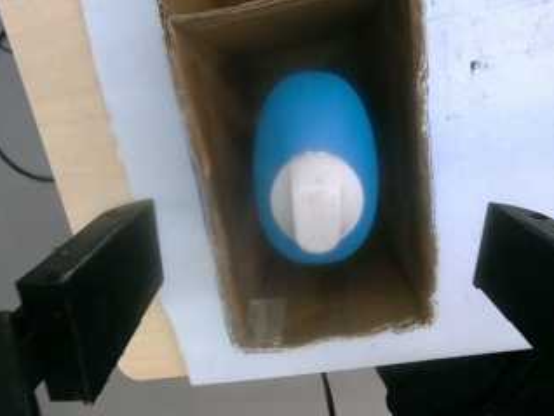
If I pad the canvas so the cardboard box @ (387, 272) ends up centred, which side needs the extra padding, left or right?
right

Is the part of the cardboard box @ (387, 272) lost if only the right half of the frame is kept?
no

